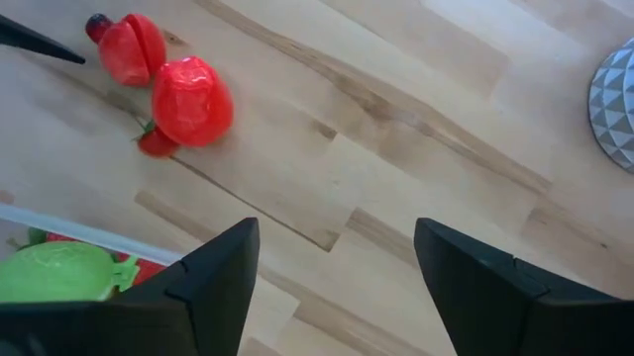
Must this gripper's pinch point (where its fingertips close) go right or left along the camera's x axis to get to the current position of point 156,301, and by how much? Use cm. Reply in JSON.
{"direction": "left", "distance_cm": 3.8}

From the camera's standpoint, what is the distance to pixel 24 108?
0.256 meters

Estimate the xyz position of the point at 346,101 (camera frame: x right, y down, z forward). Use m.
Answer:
(0.025, -0.062, 0.266)

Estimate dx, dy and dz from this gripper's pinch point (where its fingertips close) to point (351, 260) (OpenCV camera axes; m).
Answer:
(0.018, 0.049, 0.149)

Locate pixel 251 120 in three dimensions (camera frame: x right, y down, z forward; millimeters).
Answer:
(-53, -46, 262)

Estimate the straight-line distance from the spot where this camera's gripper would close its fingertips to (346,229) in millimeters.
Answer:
153

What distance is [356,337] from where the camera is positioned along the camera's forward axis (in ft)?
0.837

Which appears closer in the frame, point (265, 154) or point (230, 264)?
point (230, 264)

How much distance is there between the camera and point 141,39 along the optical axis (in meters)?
0.224

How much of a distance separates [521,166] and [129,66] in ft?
1.037

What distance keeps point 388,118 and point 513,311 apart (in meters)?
0.217

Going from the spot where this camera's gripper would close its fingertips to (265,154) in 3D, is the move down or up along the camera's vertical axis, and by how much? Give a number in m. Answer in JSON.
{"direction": "up", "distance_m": 0.036}

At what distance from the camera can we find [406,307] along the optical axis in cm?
25.8

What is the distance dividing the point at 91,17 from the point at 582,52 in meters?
0.403

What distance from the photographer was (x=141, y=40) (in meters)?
0.224

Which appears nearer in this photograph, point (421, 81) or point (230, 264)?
point (230, 264)

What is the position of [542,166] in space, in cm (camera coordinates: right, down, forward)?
(19.1, -0.9, 26.8)

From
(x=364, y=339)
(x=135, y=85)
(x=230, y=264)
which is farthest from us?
(x=364, y=339)

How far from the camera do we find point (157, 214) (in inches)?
10.04

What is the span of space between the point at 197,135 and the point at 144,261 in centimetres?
9.6

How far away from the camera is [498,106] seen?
0.886 ft

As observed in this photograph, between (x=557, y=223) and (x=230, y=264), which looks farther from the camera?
(x=557, y=223)

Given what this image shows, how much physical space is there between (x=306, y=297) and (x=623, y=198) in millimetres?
278

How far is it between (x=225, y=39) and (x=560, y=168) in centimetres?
30.1

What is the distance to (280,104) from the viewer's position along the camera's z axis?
0.264m

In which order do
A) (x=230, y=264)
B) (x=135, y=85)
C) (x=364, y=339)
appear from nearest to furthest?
(x=230, y=264) → (x=135, y=85) → (x=364, y=339)

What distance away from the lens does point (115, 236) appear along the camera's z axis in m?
0.253
